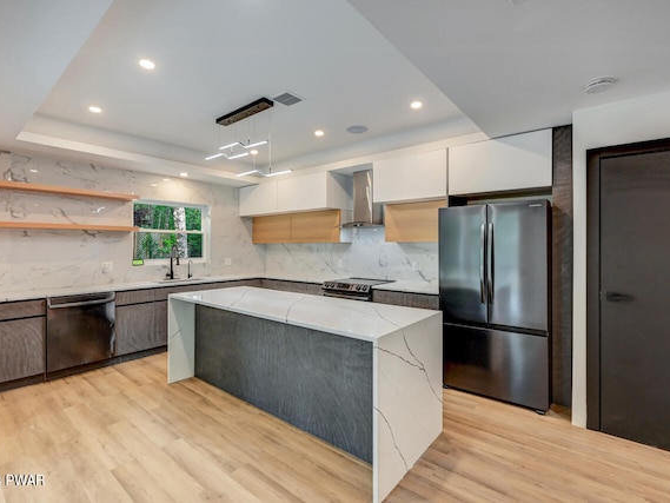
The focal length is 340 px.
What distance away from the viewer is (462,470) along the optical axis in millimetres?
2055

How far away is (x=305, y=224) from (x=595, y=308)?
356cm

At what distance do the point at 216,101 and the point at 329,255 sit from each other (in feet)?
9.04

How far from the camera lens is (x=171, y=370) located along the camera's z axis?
132 inches

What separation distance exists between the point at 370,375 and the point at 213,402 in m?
1.63

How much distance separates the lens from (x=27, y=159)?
12.1ft

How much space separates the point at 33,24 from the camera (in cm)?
163

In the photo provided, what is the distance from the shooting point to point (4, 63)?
6.40 feet

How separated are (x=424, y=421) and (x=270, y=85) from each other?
2.67 metres

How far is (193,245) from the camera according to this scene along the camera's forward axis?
17.3 ft

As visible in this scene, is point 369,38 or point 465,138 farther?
point 465,138

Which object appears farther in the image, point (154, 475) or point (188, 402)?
point (188, 402)

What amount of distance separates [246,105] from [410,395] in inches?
105

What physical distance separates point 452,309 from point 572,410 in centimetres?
115

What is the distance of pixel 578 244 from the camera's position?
2611 millimetres

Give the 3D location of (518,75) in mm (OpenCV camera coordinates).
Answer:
(1093, -1045, 2051)

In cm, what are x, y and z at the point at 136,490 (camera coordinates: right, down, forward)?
(-109, 131, 188)

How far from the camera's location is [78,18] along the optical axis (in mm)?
1585

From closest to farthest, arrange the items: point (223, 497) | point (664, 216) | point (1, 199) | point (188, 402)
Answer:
1. point (223, 497)
2. point (664, 216)
3. point (188, 402)
4. point (1, 199)

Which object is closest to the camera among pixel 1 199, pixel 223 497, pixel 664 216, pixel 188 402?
pixel 223 497

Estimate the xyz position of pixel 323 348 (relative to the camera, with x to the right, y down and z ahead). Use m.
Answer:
(-0.08, 0.66, 2.34)

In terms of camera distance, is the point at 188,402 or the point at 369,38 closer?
the point at 369,38

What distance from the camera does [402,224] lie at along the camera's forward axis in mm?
4021
